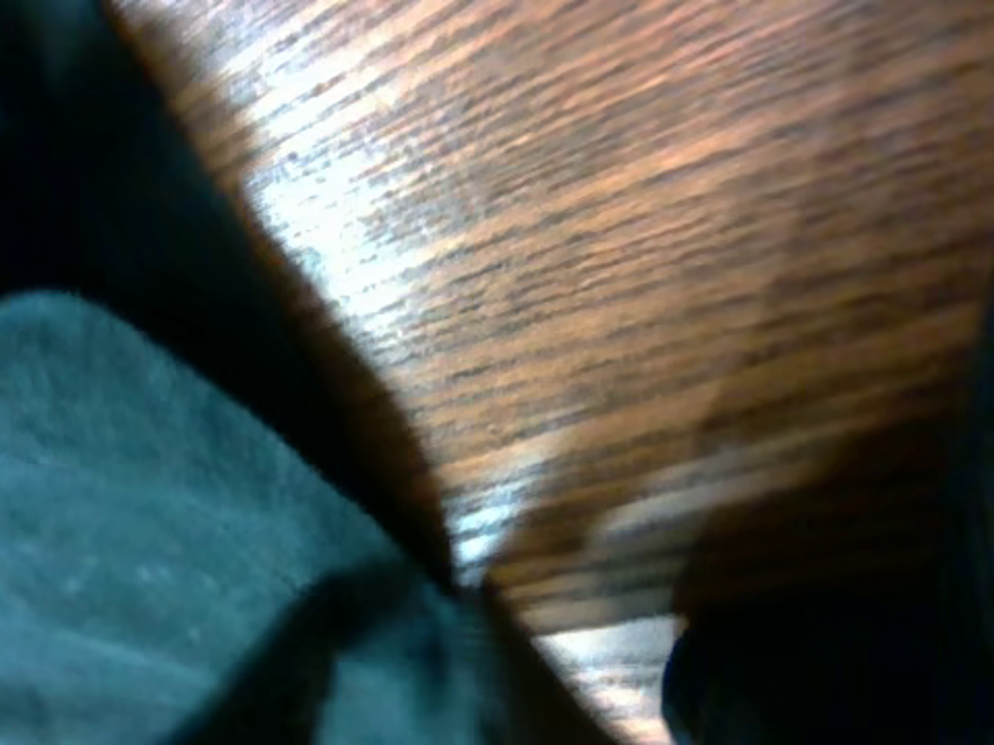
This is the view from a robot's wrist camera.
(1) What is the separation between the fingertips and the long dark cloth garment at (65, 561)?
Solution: From the fingertips, the distance to the long dark cloth garment at (65, 561) comes to 55 millimetres.
